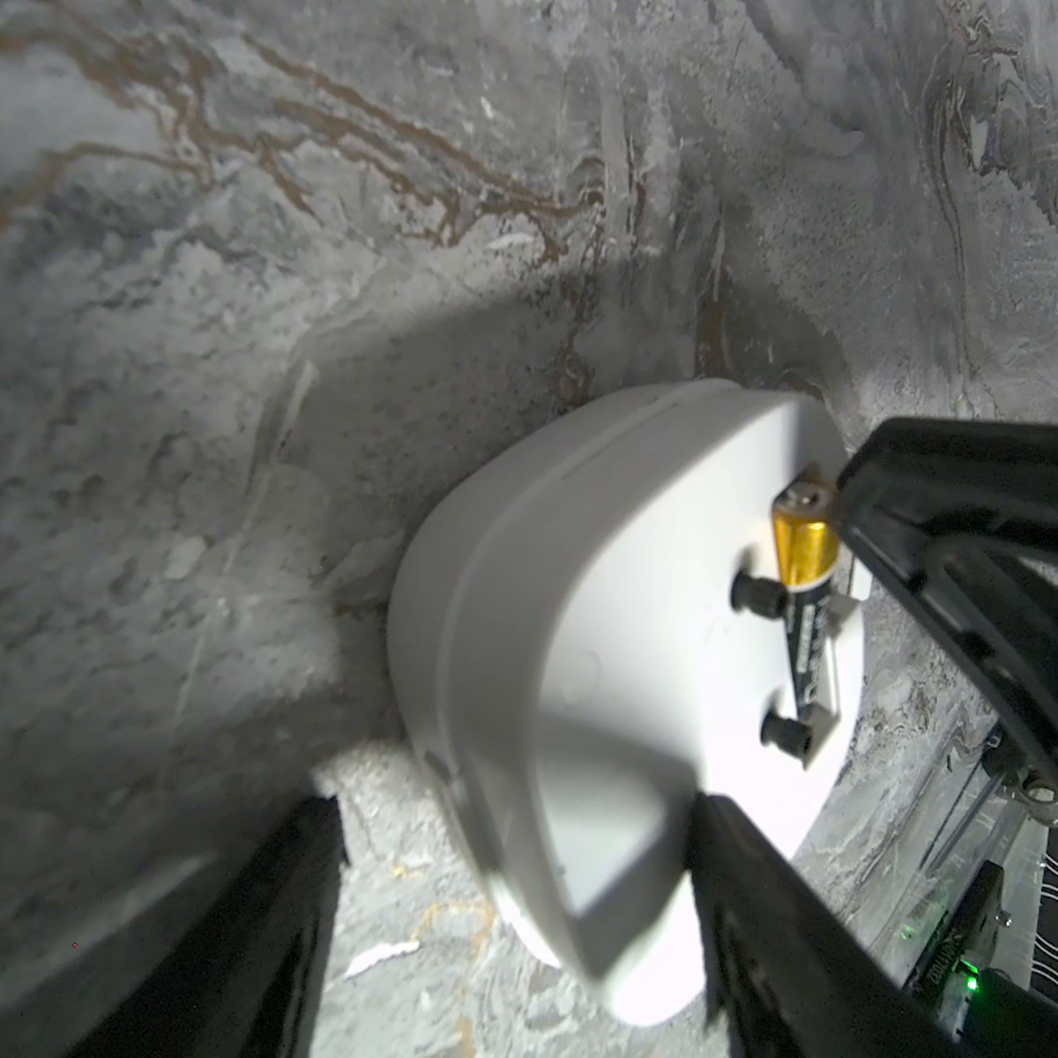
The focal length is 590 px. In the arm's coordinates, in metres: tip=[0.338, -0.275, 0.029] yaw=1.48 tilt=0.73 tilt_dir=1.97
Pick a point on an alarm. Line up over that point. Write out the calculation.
Alarm: at (579, 659)
Spot straight below the gripper: (516, 835)
Offset right in the image ~ -0.004 m
Offset up in the image ~ 0.035 m
Image right, in the arm's axes = (cos(yaw), sin(yaw)) = (cos(1.48), sin(1.48)) = (0.091, 0.996)
Image up, in the arm's axes = (-sin(yaw), cos(yaw)) = (-0.996, 0.091)
Move = offset right * image right + offset up * image up = -0.004 * (0.091, 0.996) + 0.035 * (-0.996, 0.091) = (-0.035, -0.001) m
Target = tip + move = (0.338, -0.275) + (-0.035, -0.001) = (0.303, -0.276) m
Length of the move = sqrt((-0.035)**2 + (-0.001)**2) = 0.035 m
Lined up to begin with (within 0.02 m)? 0.035 >= 0.02, so no
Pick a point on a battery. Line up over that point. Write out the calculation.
Battery: at (808, 597)
Spot straight below the gripper: (516, 835)
Offset right in the image ~ 0.046 m
Offset up in the image ~ 0.034 m
Image right, in the arm's axes = (cos(yaw), sin(yaw)) = (cos(1.48), sin(1.48)) = (0.091, 0.996)
Image up, in the arm's axes = (-sin(yaw), cos(yaw)) = (-0.996, 0.091)
Move = offset right * image right + offset up * image up = 0.046 * (0.091, 0.996) + 0.034 * (-0.996, 0.091) = (-0.030, 0.049) m
Target = tip + move = (0.338, -0.275) + (-0.030, 0.049) = (0.308, -0.226) m
Length of the move = sqrt((-0.030)**2 + 0.049**2) = 0.057 m
Lined up to begin with (within 0.02 m)? 0.057 >= 0.02, so no
